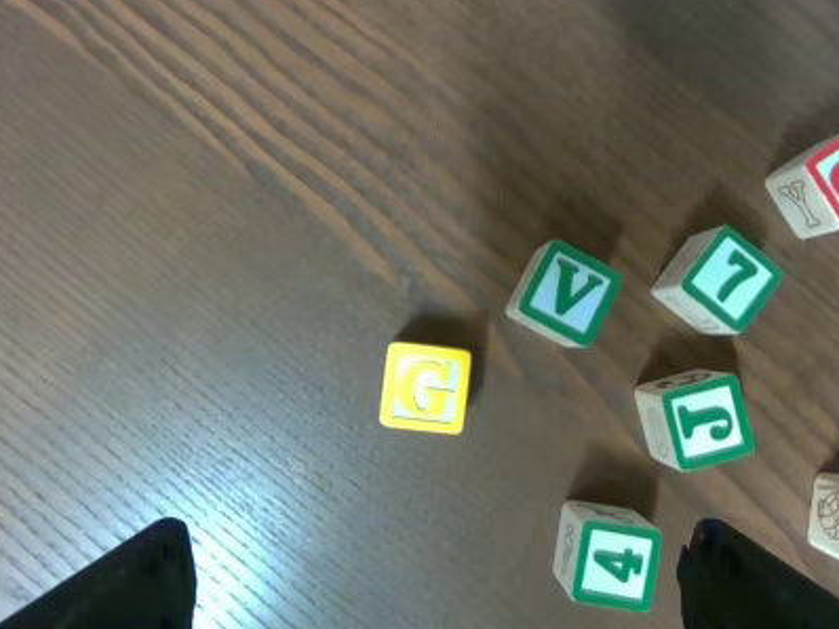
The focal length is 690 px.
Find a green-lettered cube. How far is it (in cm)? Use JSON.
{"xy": [608, 545], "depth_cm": 24.8}
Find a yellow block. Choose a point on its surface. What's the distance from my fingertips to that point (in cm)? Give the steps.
Where the fingertips would meet: pixel (426, 560), depth ≈ 9.5 cm
Yellow block: pixel (424, 387), depth ≈ 24.5 cm
Forward = object depth − fingertip depth = 24.5 − 9.5 = 15.0 cm
Right of the fingertips ≈ -0.2 cm
Down from the fingertips ≈ -0.9 cm
Straight-line distance = √(forward² + right² + down²) = √(15.0² + (-0.2)² + (-0.9)²) = 15.0 cm
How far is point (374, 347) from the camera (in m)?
0.276
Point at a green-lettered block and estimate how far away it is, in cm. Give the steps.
Position in the image: (566, 292)
Edge pixels: (523, 274), (606, 315)
Apparent size = √((606 − 523)² + (315 − 274)²) = 93 px
Real size ≈ 3.4 cm
Distance from the camera = focal length × real size / apparent size = 690 × 3.4 / 93 = 25.2 cm
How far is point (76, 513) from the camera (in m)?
0.268
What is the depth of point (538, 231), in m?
0.280
